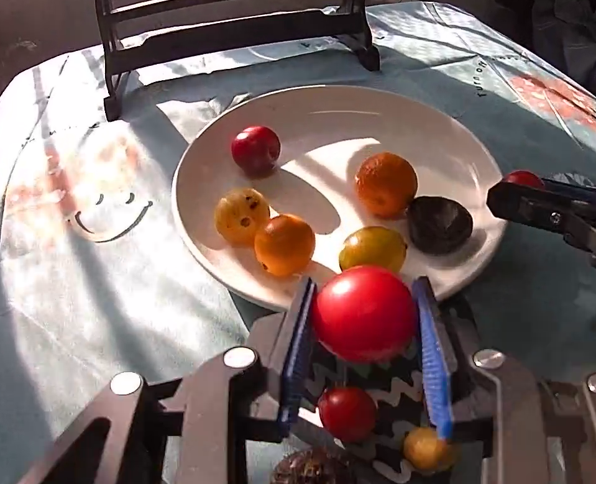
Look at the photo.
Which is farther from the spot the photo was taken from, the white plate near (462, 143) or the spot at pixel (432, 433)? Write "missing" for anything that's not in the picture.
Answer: the white plate near (462, 143)
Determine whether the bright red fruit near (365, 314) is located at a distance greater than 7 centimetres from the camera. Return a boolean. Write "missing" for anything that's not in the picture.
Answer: true
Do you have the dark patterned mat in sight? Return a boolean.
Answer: true
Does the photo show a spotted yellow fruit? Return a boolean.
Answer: true
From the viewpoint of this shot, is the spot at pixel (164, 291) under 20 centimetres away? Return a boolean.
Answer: false
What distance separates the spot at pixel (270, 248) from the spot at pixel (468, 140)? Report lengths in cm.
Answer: ~20.3 centimetres
